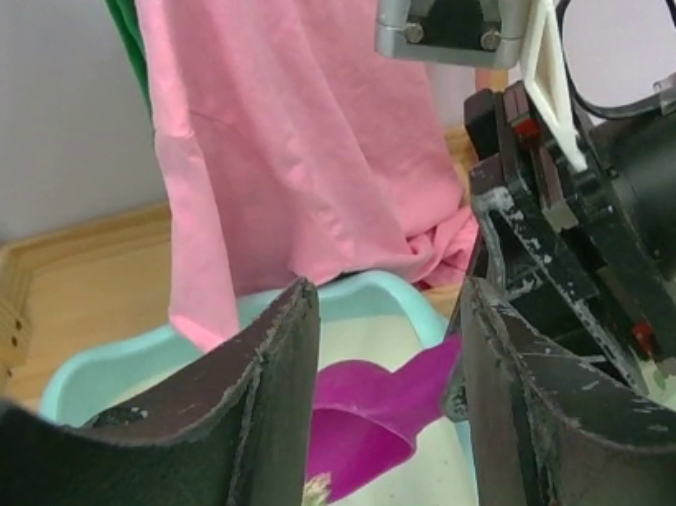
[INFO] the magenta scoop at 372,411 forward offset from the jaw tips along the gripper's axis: 3.2 cm.
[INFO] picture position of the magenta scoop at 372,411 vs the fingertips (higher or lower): Lower.
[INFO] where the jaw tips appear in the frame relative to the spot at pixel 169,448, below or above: Above.
